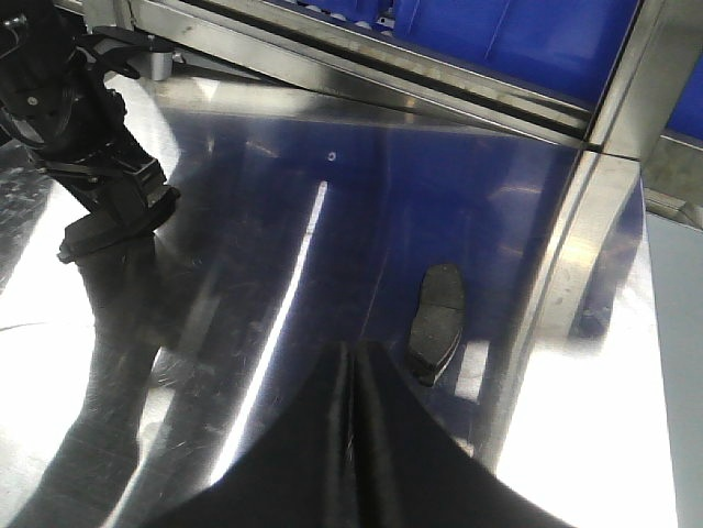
The distance between the lens and the surface at <409, 156> is 57.7 centimetres.
Along the camera's viewing axis, the surface at <457, 180> is 55.2 centimetres out.
Of the surface at <365, 262> and the surface at <587, 171>, the one farther from the camera is the surface at <587, 171>.
